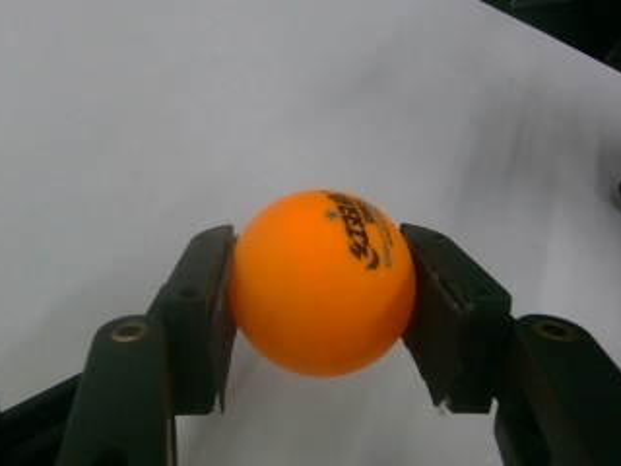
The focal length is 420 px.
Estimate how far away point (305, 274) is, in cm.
6.6
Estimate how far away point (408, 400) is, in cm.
14.2
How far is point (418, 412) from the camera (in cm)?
14.1
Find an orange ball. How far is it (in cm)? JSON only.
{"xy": [323, 278], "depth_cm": 6.5}
